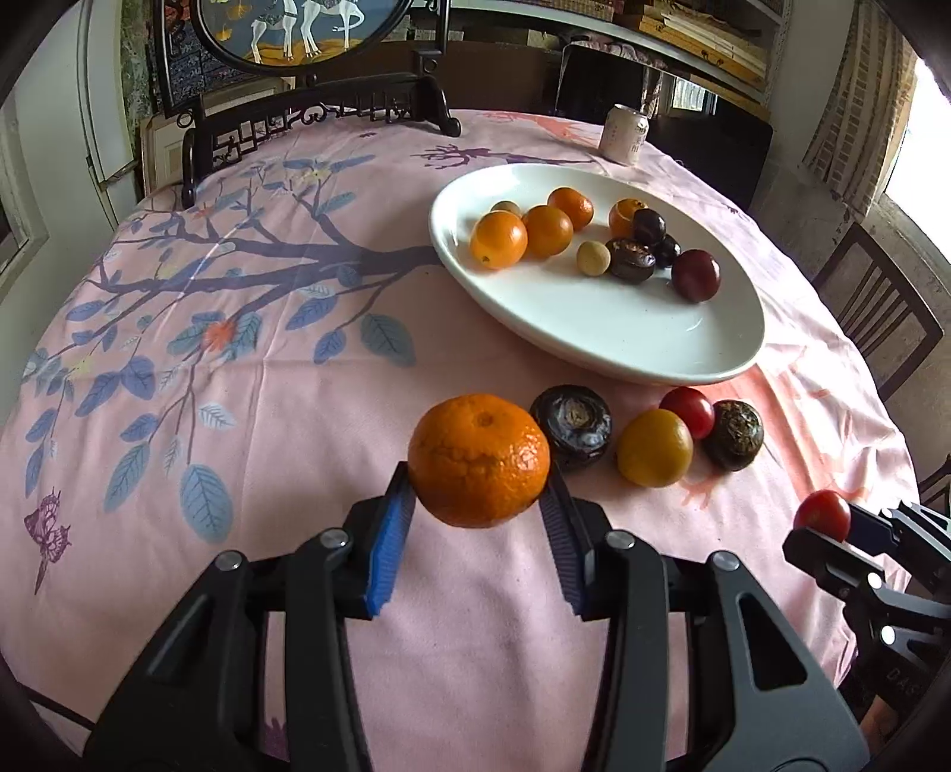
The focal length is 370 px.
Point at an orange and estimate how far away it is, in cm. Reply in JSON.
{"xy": [480, 459], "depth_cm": 9.8}
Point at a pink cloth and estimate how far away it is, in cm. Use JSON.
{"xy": [239, 373], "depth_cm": 16.9}
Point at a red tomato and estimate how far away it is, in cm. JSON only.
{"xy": [685, 400], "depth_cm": 16.1}
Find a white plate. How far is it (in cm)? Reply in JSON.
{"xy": [642, 333], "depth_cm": 21.1}
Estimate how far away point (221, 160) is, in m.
0.337
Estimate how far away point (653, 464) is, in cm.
14.0
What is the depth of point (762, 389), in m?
0.201
